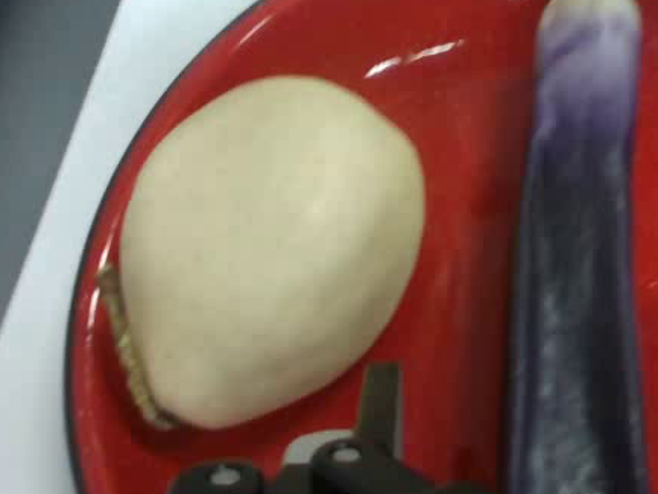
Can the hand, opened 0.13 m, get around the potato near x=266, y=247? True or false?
true
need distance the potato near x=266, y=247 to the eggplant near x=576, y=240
roughly 0.075 m
